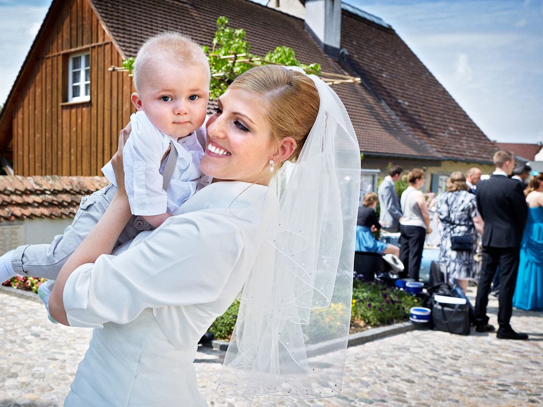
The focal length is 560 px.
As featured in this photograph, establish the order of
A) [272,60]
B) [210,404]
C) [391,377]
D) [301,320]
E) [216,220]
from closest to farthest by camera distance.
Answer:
1. [216,220]
2. [301,320]
3. [210,404]
4. [391,377]
5. [272,60]

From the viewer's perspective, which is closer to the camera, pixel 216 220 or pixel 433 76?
pixel 216 220

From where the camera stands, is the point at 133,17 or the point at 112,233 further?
the point at 133,17

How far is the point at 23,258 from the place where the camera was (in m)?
2.04

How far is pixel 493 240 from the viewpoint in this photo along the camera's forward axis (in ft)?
24.1

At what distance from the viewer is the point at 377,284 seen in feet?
31.0

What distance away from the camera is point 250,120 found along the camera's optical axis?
5.87ft

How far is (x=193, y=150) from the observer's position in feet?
6.58

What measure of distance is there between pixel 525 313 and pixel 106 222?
9061mm

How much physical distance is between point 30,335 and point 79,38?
36.9 ft

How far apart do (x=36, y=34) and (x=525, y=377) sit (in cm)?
1625

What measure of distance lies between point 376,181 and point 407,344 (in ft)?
31.3

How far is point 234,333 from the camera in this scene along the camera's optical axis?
215 cm

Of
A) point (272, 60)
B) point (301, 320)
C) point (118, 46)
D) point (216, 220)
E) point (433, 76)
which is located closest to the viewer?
point (216, 220)

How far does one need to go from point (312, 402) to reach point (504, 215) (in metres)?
3.85

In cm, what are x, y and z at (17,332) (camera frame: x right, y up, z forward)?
(-304, -155, 669)

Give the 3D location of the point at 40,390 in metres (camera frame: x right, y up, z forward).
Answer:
(-2.04, -1.66, 4.95)

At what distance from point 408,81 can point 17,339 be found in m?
22.0

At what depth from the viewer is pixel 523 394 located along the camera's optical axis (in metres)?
5.37

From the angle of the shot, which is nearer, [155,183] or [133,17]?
[155,183]

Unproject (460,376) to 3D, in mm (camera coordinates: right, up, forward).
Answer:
(1989, -1820, 5859)

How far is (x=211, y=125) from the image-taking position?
1.80 m

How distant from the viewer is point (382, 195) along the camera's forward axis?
11.4 m
